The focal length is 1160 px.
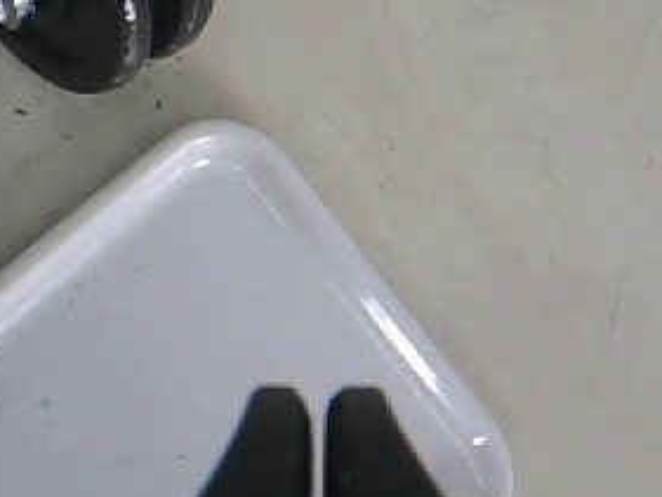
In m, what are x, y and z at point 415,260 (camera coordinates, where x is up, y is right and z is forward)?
(-0.004, 0.033, 0.452)

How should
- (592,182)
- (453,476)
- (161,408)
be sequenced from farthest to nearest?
1. (592,182)
2. (453,476)
3. (161,408)

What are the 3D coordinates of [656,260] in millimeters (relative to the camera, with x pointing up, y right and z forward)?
(-5, 139, 499)

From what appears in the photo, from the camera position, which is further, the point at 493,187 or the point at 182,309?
the point at 493,187

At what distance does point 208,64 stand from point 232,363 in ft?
0.357

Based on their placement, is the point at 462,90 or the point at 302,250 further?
the point at 462,90

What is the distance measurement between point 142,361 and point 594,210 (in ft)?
0.661

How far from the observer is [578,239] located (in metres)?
0.484

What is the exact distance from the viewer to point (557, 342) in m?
0.477

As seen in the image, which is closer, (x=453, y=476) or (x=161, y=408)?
(x=161, y=408)

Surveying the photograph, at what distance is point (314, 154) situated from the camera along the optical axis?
437 millimetres

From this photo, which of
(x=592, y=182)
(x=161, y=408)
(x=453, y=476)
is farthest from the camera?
(x=592, y=182)

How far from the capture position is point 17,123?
39.3cm

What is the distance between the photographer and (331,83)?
0.441m

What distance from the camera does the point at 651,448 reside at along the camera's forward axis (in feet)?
1.619

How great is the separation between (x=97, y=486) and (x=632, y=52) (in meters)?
0.285

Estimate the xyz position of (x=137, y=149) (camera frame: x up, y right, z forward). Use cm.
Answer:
(3.5, -6.8, 41.0)

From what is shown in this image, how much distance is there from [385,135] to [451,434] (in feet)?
0.385

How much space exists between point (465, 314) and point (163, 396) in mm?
125

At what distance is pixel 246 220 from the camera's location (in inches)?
16.72

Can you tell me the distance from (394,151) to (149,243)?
4.10 inches

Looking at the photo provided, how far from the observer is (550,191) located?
47.9 cm

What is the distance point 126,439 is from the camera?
1.322 feet
